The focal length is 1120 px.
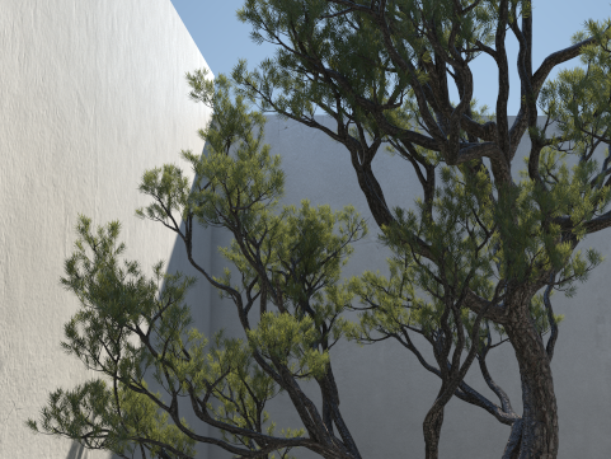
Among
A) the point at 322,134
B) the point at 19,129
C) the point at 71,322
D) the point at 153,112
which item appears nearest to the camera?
the point at 71,322

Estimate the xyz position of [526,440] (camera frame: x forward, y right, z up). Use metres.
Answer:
(4.08, 0.82, -0.78)

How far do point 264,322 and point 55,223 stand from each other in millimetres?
891

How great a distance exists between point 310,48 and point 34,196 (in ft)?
3.33

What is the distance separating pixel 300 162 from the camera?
728 cm

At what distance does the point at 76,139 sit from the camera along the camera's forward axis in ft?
14.0

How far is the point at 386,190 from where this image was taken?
7211 millimetres

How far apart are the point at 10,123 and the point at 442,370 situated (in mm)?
1592

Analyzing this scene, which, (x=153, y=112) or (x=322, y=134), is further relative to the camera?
(x=322, y=134)

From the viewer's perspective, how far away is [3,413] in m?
3.40

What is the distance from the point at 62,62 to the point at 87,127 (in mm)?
353

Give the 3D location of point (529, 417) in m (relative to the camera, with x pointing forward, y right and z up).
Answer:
(4.12, 0.83, -0.70)

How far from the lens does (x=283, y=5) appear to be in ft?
11.4

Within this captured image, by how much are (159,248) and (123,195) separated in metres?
0.75

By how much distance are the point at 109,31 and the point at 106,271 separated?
1820mm

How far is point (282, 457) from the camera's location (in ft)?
14.7

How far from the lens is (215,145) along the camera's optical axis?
427cm

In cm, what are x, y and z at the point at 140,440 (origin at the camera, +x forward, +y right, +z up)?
(333, -50, -63)

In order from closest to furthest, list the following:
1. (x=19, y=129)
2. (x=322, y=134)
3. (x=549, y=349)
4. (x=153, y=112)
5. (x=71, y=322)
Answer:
(x=71, y=322) → (x=19, y=129) → (x=549, y=349) → (x=153, y=112) → (x=322, y=134)

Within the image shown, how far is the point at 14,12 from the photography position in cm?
362

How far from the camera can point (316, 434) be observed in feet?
12.5

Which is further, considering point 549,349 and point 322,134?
point 322,134

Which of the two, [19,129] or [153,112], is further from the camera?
[153,112]
